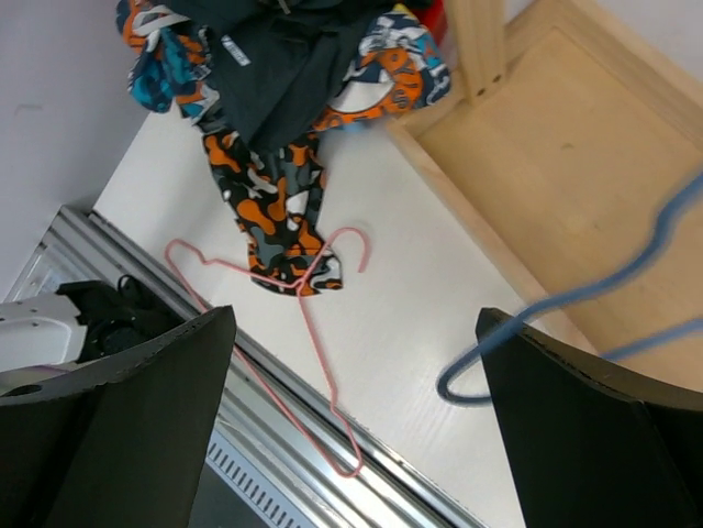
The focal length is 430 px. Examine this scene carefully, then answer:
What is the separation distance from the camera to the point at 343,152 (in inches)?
21.91

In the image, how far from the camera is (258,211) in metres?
0.512

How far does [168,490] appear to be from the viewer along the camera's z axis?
0.334 feet

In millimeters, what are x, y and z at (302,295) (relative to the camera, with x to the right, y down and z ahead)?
(-66, 48, 531)

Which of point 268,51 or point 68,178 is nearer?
point 268,51

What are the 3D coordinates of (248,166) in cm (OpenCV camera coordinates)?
(-13.0, -10.7, 52.3)

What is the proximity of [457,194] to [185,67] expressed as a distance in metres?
0.322

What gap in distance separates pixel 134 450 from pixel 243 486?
489 mm

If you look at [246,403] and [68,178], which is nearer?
[246,403]

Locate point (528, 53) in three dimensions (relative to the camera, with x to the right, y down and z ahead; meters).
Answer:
(0.197, -0.231, 0.498)

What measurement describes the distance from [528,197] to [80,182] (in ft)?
2.231

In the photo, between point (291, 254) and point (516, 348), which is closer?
point (516, 348)

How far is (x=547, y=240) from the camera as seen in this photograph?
45.7cm

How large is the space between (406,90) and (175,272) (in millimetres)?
397

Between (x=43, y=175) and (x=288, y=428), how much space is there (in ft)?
1.742

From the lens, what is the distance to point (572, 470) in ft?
0.287

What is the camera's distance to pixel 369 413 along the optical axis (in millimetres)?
482

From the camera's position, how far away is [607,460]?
0.075 meters

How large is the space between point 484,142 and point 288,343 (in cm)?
33.1

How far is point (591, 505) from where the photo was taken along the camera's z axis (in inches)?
3.20

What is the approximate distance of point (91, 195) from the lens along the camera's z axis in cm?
73.1

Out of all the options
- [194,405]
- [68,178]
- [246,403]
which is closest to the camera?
[194,405]

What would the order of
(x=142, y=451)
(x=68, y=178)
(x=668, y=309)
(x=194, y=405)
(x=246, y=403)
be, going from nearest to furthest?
(x=142, y=451)
(x=194, y=405)
(x=668, y=309)
(x=246, y=403)
(x=68, y=178)
